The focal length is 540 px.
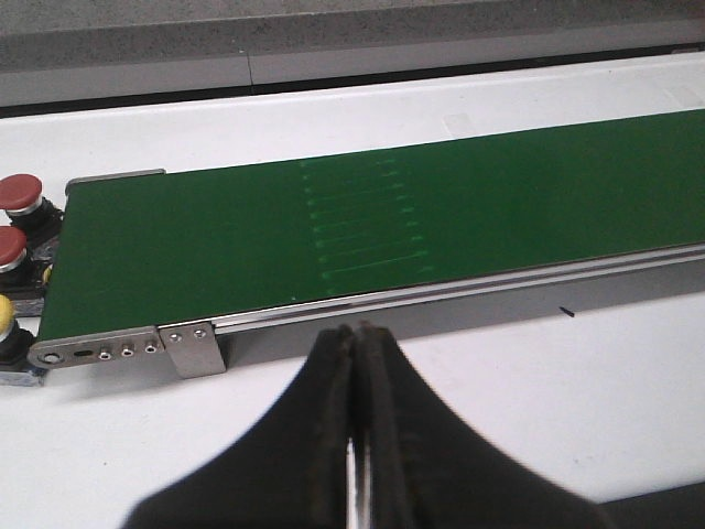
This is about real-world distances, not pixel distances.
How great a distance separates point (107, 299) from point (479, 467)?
351mm

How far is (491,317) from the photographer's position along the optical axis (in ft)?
1.45

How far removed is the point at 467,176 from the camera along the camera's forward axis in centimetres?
44.9

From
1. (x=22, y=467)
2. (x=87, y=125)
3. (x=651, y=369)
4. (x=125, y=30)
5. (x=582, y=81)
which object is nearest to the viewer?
(x=22, y=467)

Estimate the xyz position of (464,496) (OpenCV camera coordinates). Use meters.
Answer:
(0.013, 0.029, 0.062)

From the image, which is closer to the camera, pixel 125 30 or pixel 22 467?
pixel 22 467

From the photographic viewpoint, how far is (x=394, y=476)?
2.71 inches

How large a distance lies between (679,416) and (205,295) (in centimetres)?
34.5

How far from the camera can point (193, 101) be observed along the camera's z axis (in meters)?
0.63

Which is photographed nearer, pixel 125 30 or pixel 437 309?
pixel 437 309

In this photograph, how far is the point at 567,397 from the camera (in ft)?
1.30

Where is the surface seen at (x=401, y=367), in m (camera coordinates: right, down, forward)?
(0.009, 0.023, 0.098)

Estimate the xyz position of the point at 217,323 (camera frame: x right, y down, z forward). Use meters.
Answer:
(-0.091, 0.056, 0.363)

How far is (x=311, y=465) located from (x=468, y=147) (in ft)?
1.43

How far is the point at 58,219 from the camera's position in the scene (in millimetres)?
463

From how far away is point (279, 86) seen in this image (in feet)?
2.12

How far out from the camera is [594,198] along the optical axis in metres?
0.43

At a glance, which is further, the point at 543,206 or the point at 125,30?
the point at 125,30

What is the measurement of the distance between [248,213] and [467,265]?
0.564ft

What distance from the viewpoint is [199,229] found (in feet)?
1.35

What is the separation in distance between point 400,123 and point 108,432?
0.41m

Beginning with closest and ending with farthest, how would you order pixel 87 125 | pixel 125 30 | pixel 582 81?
pixel 125 30 → pixel 87 125 → pixel 582 81
